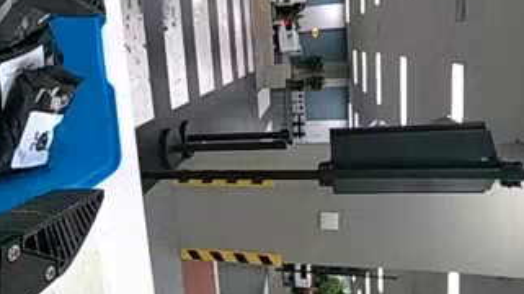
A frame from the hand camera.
To get to the white label at (31, 155), does the black plastic packet at (43, 92) need to travel up or down in the frame? -> down
Do you think the black plastic packet at (43, 92) is narrow enough for the gripper fingers if they open to 0.072m? Return a boolean. -> true
Which lateral direction should the white label at (31, 155) be displaced in so that it is horizontally centred in the frame, the camera remaining stationary? -> right
Horizontally speaking, does the black plastic packet at (43, 92) need to move left or right to be in the middle of the image? -> right
